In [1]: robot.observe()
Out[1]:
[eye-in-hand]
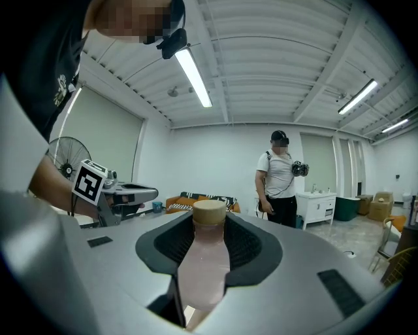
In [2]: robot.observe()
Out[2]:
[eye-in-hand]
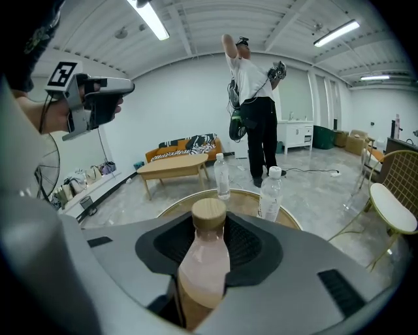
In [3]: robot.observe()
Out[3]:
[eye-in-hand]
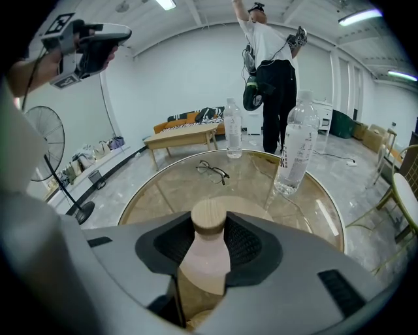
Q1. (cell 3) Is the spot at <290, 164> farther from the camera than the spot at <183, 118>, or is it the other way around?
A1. the spot at <183, 118>

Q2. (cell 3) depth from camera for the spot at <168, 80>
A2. roughly 1.93 m

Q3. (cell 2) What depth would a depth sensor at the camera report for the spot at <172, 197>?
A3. roughly 1.35 m

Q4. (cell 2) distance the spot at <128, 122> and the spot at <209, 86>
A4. roughly 2.39 m

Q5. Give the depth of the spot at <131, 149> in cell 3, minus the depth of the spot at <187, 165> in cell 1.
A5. -0.93 m

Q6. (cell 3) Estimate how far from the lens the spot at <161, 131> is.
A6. roughly 2.14 m

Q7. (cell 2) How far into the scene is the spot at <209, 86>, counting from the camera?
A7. roughly 2.06 m

